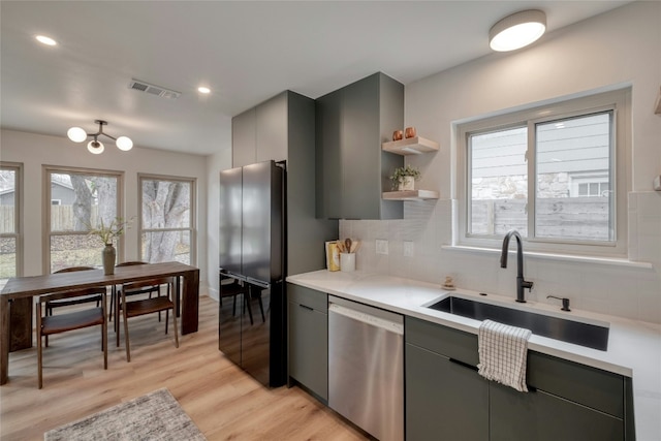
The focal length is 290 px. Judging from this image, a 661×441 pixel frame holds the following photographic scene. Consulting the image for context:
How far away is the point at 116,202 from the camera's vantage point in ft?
14.1

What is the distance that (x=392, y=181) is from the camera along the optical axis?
2223 millimetres

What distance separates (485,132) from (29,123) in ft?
15.1

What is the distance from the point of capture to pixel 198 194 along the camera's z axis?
5020mm

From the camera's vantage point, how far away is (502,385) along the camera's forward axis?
1284 millimetres

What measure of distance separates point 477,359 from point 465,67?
1823mm

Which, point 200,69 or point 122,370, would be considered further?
point 122,370

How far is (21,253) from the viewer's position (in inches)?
142

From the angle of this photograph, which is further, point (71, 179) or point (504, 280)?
point (71, 179)

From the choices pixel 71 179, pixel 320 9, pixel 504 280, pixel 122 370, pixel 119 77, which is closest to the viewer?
pixel 320 9

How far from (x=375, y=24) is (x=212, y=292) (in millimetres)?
4642

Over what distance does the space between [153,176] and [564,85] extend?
5031mm

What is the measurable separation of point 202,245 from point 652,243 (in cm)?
526

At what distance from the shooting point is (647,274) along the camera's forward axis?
1.41 m

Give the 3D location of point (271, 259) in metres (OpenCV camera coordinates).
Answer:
(-0.47, 0.31, 2.31)

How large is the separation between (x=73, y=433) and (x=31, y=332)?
6.48 ft

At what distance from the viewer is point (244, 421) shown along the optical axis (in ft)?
6.66

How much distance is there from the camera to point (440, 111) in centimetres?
214

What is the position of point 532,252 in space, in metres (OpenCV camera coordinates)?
(1.23, 0.19, 1.79)

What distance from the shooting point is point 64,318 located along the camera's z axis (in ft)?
8.98

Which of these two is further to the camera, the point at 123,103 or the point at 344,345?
the point at 123,103

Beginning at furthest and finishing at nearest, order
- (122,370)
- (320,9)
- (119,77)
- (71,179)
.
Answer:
(71,179)
(122,370)
(119,77)
(320,9)

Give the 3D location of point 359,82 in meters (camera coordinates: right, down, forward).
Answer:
(0.22, -1.06, 2.24)
